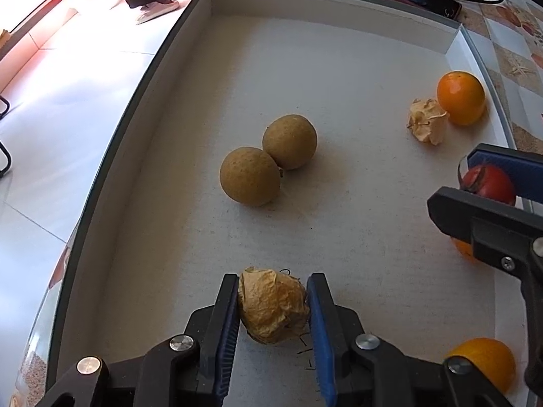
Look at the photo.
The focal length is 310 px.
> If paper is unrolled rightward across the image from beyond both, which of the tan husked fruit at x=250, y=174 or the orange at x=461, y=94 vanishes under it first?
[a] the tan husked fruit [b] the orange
a
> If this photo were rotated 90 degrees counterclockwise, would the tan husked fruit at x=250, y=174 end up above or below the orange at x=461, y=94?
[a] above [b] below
b
